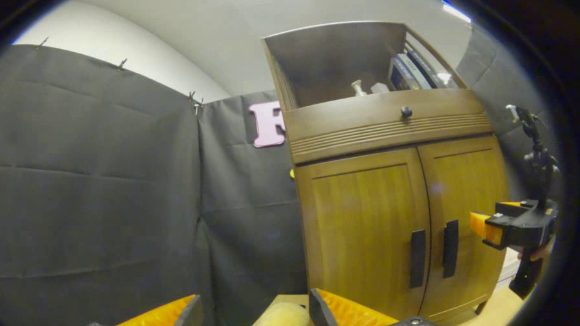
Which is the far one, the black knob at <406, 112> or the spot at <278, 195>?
spot at <278, 195>
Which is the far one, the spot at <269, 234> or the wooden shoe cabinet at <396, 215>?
spot at <269, 234>
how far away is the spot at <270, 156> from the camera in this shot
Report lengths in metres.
0.917
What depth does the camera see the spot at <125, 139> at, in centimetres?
59.7
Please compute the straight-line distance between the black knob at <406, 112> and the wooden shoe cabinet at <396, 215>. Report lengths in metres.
0.250
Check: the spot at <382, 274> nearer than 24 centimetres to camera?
no
